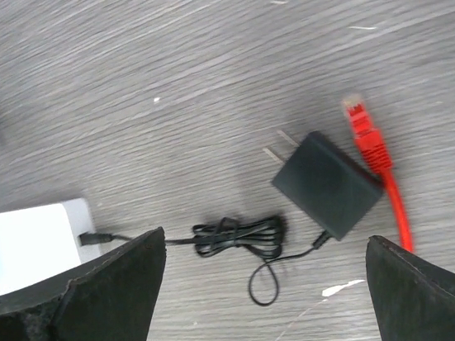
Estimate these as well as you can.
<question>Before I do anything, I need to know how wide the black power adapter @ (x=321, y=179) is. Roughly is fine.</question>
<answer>47 millimetres</answer>
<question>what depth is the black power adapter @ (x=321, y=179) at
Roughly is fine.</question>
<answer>183 millimetres</answer>
